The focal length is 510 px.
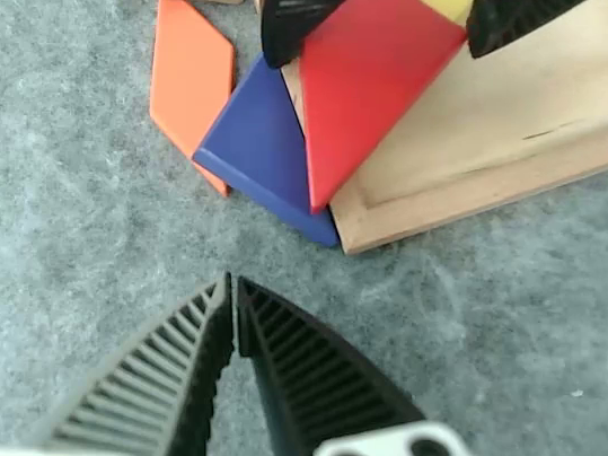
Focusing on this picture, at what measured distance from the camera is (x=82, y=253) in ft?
0.453

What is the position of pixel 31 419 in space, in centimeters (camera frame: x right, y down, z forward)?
(-7.2, 5.0, 13.2)

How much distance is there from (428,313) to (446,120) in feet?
0.174

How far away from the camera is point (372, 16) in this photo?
0.129 meters

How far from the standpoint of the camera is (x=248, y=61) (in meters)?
0.149

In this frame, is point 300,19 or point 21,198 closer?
point 300,19

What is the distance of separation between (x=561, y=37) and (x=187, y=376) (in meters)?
0.134

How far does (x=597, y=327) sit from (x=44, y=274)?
0.479 ft

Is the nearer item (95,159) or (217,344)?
(217,344)

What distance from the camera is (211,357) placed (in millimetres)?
101

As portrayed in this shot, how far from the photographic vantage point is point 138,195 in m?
0.141

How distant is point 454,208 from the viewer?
5.29 inches

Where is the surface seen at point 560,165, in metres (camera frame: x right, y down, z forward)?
(0.066, -0.016, 0.137)

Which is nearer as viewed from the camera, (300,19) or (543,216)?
(300,19)

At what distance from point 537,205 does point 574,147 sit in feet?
0.059

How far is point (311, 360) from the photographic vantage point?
0.095m

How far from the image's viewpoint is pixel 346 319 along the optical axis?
13.6 centimetres

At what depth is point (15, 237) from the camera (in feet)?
0.454

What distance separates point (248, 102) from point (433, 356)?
0.082 meters

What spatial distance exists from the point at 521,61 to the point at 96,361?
0.142 metres

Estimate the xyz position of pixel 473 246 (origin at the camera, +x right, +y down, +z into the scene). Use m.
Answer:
(0.044, 0.005, 0.138)
